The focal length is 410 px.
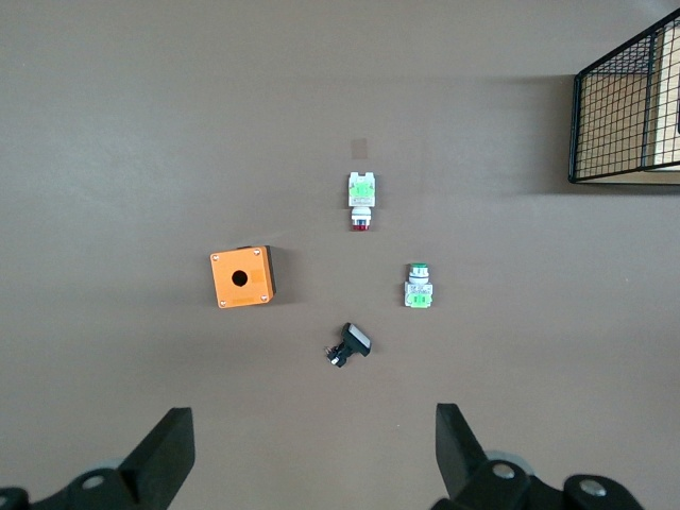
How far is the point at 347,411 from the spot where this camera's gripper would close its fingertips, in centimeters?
51.8

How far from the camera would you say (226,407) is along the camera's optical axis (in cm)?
65.0

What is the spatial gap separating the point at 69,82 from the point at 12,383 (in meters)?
0.472

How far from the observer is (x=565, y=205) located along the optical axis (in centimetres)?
61.5

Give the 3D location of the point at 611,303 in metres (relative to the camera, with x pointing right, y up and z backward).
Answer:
(0.415, -0.068, -0.631)

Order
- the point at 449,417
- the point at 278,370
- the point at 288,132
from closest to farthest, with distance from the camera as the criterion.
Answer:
the point at 449,417
the point at 288,132
the point at 278,370

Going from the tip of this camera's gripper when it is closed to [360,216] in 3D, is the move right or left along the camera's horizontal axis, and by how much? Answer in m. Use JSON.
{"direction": "right", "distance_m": 0.035}

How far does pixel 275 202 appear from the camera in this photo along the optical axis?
614 mm

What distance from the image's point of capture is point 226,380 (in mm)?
645

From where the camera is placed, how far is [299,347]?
25.15 inches

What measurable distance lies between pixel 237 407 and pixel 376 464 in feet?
0.793

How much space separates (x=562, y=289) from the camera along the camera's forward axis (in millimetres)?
629

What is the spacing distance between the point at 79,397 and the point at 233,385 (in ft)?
0.811

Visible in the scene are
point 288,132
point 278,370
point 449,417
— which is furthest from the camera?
point 278,370

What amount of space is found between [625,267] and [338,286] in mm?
441

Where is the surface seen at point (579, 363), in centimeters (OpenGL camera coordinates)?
(37.1, -16.4, -64.2)

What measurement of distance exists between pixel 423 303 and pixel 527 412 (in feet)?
0.835

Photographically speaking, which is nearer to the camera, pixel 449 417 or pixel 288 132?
pixel 449 417

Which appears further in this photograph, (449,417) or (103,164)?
(103,164)

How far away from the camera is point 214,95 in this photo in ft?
1.959

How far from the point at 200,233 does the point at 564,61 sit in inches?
23.32

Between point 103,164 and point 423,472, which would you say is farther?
point 423,472

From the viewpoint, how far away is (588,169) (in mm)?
589

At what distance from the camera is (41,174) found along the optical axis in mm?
609

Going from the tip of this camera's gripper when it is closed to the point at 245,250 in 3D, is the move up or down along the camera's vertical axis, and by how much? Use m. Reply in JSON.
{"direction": "up", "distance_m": 0.075}

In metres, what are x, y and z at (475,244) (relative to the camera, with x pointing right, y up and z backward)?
(0.200, 0.022, -0.622)

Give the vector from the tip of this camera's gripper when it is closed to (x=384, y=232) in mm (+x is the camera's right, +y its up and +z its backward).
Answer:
(71, 103, -455)
